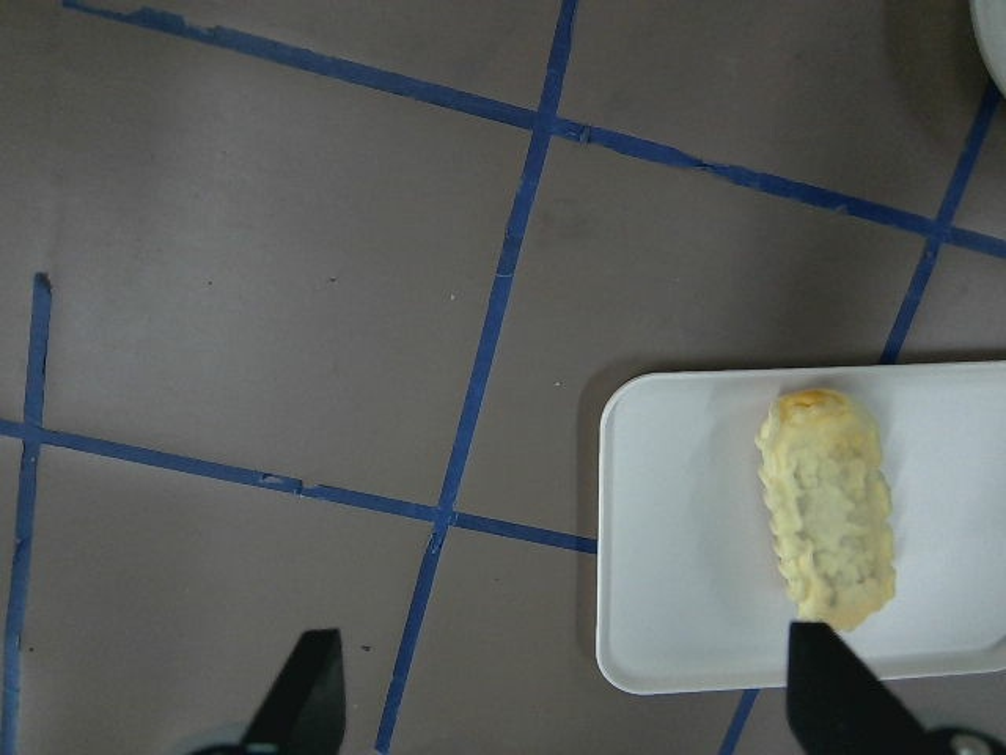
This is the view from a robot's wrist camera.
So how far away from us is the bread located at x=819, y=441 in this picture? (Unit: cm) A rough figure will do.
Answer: 41 cm.
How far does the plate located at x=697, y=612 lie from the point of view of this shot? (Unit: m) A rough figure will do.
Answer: 0.47 m.
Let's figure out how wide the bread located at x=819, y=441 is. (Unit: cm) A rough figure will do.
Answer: 7 cm.
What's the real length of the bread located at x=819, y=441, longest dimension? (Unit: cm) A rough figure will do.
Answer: 15 cm.
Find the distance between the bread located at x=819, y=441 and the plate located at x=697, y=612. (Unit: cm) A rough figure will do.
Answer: 14 cm.
